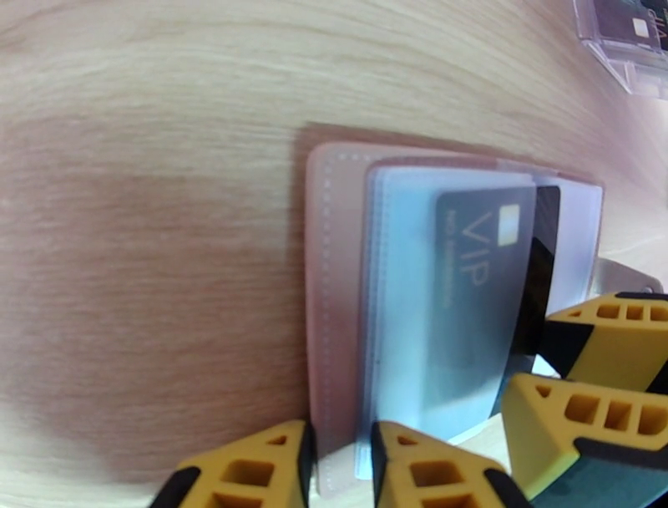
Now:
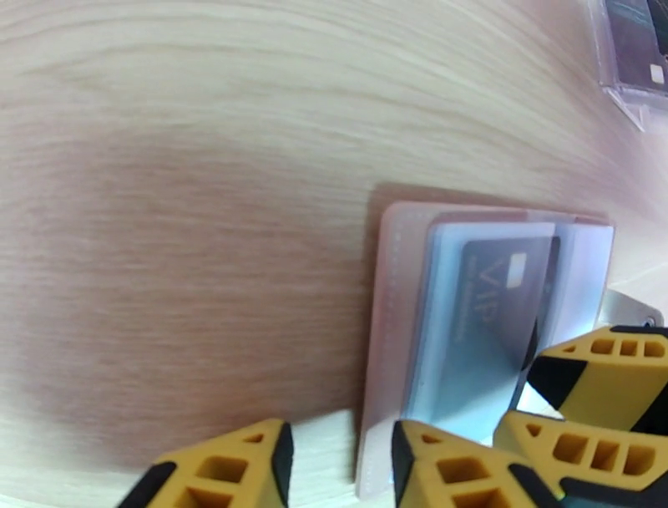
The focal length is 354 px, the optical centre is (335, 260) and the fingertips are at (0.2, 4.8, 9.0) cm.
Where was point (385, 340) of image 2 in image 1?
[325, 309]
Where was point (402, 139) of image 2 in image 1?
[338, 71]
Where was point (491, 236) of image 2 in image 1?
[467, 186]
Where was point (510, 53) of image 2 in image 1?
out of view
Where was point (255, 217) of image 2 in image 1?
[167, 162]
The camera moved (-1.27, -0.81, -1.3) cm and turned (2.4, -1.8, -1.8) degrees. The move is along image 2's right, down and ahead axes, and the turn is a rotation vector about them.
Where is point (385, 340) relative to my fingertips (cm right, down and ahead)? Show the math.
Same point in image 1: (325, 309)
Lens distortion: small
Without the rotation = (325, 309) rotated by (-2.4, 1.8, 1.8) degrees = (334, 324)
Disparity in x = 334 - 385 = -51 px
Pixels from centre = 334 - 335 = -1 px
Depth = (focal length * move right - pixels from centre * move ahead) / disparity = (354 * (-1.27) - (-1) * (-1.3)) / (-51) = (-449.58 - 1.3) / (-51) = -450.88 / (-51) = 8.8 cm
Right of the camera = (x - centre x) * depth / focal length = (385 - 335) * 8.8 / 354 = 1.2 cm
Down from the camera = (y - centre y) * depth / focal length = (340 - 260) * 8.8 / 354 = 2.0 cm
From the fingertips = (right, down, depth) - fingertips = (1.2, 2.0, 8.8) - (0.2, 4.8, 9.0) = (1.0, -2.8, -0.2) cm
Would closing now pinch that exact spot? no
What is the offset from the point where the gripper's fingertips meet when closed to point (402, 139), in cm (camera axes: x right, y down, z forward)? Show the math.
Same point in image 1: (338, 71)
Lens distortion: too large to triangulate
Depth by eye ≈ 8.4 cm
Right of the camera ≈ 1.7 cm
Down from the camera ≈ -3.1 cm
From the fingertips = (right, down, depth) - fingertips = (1.7, -3.1, 8.4) - (0.2, 4.8, 9.0) = (1.5, -7.9, -0.6) cm
Would closing now pinch that exact spot? no
